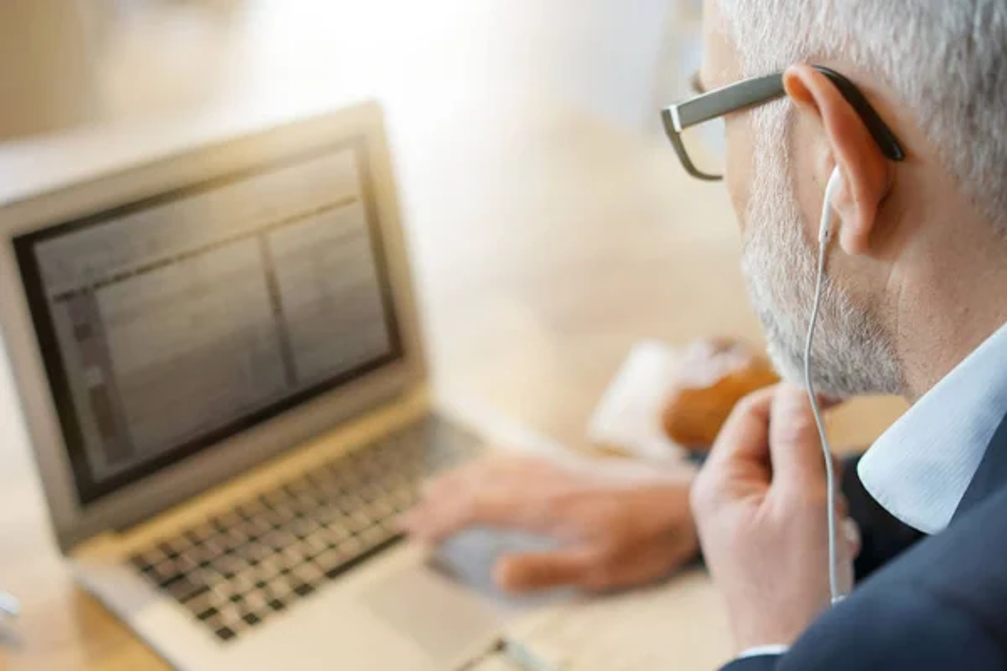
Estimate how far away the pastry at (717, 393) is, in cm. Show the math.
Edge pixels: (664, 433), (751, 347)
Actual span ≈ 11.2 cm
Apparent span = √((751 - 664)² + (433 - 347)²) = 122 px
Focal length ≈ 1110 px
Depth = focal length · actual span / apparent span = 1110 · 11.2 / 122 = 101.9 cm
